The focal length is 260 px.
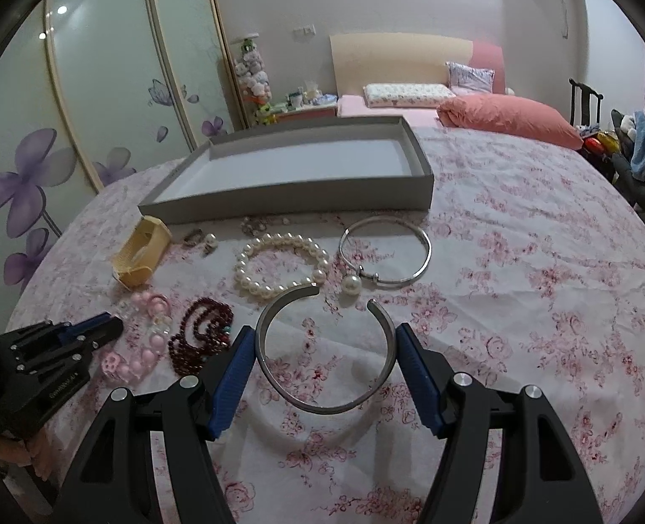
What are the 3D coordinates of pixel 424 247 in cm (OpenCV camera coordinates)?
(7.6, -1.1, 18.4)

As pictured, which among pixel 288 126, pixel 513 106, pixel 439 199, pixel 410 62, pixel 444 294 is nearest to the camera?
pixel 444 294

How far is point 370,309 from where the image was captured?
142 mm

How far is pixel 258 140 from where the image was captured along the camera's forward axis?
0.38 metres

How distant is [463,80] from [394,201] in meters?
2.09

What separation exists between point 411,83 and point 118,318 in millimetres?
2208

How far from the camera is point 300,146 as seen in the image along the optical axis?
0.36 meters

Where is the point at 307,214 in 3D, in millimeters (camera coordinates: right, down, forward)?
(-13, -43, 232)

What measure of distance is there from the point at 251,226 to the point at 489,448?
24.4 centimetres

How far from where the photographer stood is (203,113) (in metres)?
1.44

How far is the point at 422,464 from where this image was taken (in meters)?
0.09

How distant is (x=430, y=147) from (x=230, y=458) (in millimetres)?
384

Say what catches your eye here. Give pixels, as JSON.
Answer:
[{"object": "pink bead bracelet", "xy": [136, 360]}]

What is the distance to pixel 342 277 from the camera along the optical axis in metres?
0.18

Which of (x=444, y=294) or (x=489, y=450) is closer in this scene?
(x=489, y=450)

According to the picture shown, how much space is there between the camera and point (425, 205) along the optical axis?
0.685ft

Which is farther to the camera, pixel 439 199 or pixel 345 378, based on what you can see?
pixel 439 199

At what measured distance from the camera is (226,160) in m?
0.37
